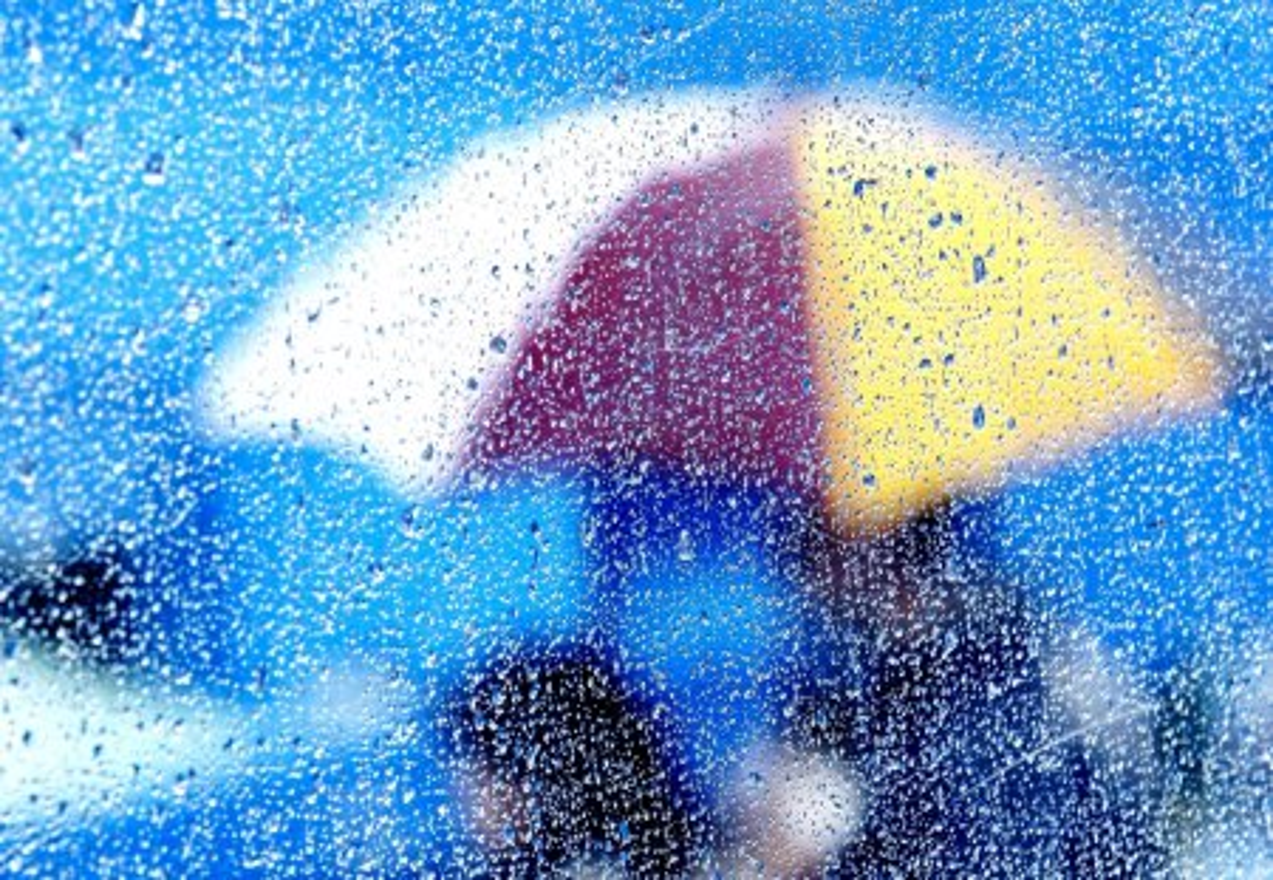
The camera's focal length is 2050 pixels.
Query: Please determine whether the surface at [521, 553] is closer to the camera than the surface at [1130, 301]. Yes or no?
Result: Yes.
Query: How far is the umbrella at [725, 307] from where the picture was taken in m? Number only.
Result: 2.19
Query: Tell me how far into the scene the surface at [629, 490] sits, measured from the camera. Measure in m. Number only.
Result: 2.13
